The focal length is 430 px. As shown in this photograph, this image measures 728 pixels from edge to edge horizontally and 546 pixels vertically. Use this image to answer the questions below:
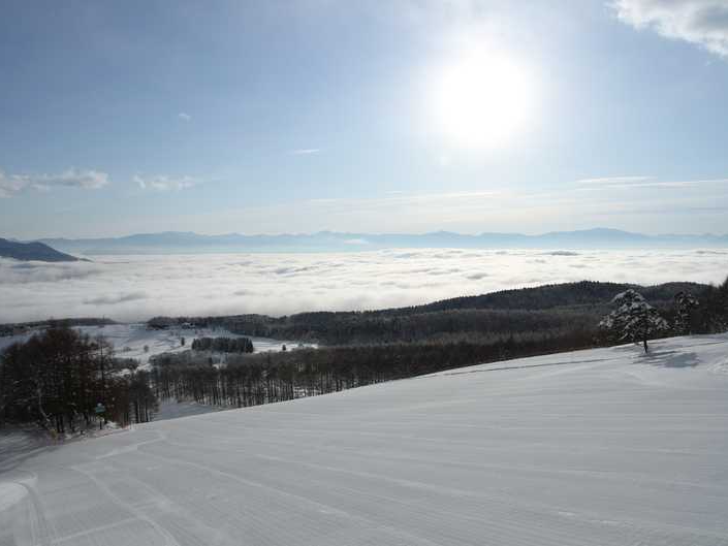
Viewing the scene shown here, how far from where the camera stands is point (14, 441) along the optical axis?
23.7 m

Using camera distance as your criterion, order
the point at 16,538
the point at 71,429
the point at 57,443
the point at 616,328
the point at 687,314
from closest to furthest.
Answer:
the point at 16,538 → the point at 57,443 → the point at 71,429 → the point at 616,328 → the point at 687,314

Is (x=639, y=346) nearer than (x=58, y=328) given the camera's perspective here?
No

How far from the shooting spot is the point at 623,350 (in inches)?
1287

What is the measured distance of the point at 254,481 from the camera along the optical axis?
25.6 ft

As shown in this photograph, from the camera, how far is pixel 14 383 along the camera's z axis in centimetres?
2577

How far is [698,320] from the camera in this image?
55.8 meters

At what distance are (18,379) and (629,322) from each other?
40.1 metres

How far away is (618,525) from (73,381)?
29.1 m

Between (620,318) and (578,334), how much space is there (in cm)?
4698

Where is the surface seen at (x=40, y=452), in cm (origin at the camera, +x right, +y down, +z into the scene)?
(-1328, 738, 1810)

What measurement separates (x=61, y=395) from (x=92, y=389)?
1505mm

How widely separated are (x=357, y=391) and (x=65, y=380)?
55.6ft

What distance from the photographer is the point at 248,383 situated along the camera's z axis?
7832 cm

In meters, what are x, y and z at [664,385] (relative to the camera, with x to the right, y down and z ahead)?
(9.49, 3.54, 13.27)

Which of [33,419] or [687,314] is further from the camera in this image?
[687,314]

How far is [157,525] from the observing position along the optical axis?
604 centimetres

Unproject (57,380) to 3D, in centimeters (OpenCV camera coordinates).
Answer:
(-1769, 618, 2538)

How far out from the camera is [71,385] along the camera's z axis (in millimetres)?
25430

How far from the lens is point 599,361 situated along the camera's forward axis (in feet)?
85.5

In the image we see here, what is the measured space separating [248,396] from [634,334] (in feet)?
213

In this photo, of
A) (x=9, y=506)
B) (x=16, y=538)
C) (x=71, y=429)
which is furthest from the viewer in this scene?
(x=71, y=429)

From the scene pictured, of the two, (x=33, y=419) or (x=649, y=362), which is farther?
(x=33, y=419)
